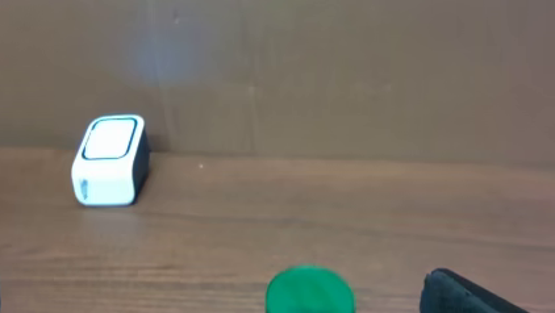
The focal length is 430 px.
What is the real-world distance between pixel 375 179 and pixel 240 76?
241 mm

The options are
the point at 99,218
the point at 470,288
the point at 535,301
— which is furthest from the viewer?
the point at 99,218

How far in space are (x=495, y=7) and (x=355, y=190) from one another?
27.7 cm

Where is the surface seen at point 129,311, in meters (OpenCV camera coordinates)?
(-0.149, 0.156, 0.421)

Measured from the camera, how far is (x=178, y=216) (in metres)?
0.56

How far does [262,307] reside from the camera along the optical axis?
424mm

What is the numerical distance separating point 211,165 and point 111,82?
0.720 feet

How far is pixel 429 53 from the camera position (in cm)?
57.4

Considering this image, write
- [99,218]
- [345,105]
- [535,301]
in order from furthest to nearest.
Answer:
[345,105] > [99,218] > [535,301]

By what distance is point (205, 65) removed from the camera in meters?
0.63

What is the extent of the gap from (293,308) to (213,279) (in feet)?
0.53

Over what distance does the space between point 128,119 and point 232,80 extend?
16.8cm

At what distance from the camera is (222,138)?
692mm

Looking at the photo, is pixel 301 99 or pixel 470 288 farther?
pixel 301 99

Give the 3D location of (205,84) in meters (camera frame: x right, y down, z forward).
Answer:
(-0.111, -0.111, 0.649)

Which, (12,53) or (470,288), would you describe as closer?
(470,288)

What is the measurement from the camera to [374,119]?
2.069 ft

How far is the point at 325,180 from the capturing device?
0.62m

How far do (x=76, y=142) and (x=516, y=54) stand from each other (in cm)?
70.0

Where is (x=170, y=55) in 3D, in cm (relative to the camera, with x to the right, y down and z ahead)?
(-16.5, -15.5, 63.5)

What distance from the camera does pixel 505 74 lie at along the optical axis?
57.2 cm

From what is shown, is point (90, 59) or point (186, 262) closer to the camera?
point (186, 262)

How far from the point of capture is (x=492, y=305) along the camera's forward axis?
8.0cm
